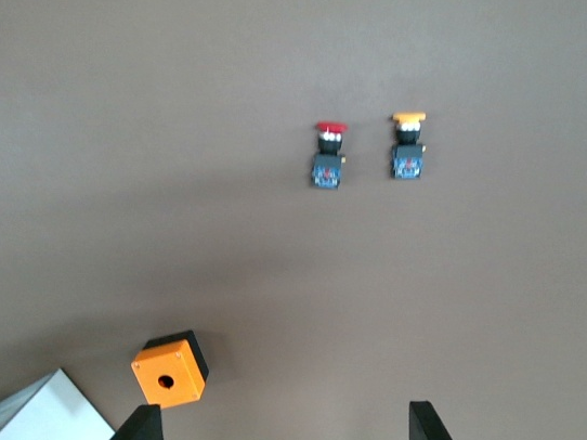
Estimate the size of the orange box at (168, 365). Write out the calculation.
Actual size ≈ 9.8 cm
Edge pixels: (158, 338), (183, 403)
Apparent size = sqrt((183 - 158)^2 + (403 - 338)^2) = 70 px
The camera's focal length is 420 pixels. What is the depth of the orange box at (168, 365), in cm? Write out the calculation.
Depth = focal length * actual size / apparent size = 420 * 9.8 / 70 = 58.8 cm
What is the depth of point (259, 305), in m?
0.598
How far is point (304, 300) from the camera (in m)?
0.597
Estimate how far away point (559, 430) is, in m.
0.676
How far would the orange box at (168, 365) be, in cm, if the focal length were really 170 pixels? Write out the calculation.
Depth = focal length * actual size / apparent size = 170 * 9.8 / 70 = 23.8 cm
